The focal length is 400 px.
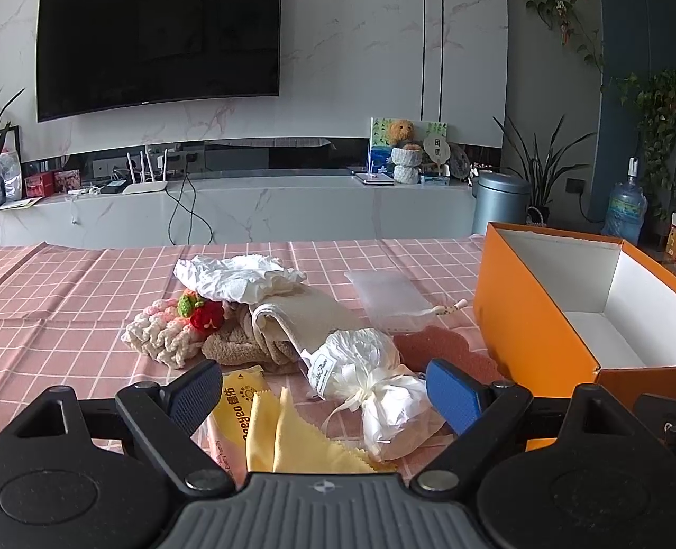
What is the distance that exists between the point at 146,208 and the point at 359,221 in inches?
37.46

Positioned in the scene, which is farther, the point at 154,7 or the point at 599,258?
the point at 154,7

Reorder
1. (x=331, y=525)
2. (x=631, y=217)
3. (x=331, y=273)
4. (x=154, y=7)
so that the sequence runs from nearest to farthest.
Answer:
(x=331, y=525), (x=331, y=273), (x=154, y=7), (x=631, y=217)

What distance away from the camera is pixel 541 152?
79.15 inches

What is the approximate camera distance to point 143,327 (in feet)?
1.213

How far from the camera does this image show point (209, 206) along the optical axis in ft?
5.298

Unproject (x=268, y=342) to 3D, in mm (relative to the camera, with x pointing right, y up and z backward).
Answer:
(-62, -61, -347)

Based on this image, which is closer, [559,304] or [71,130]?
[559,304]

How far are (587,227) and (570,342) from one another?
2.570 m

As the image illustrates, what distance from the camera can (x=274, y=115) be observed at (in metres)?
1.749

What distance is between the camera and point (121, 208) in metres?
1.547

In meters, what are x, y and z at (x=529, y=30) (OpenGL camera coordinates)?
(1.098, 1.370, -1.720)

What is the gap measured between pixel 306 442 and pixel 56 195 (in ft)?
6.635

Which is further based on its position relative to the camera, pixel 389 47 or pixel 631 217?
pixel 631 217

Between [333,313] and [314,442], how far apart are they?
6.27 inches

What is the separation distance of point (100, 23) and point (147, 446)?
2.032 meters

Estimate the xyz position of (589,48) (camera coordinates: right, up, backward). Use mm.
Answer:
(1575, 1385, -1771)

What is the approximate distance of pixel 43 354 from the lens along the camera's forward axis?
1.165 ft

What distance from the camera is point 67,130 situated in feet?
5.195

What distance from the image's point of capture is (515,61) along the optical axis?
1.794m

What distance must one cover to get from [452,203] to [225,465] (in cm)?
173.2

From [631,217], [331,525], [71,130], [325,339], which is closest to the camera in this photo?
[331,525]

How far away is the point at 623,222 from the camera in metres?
2.018
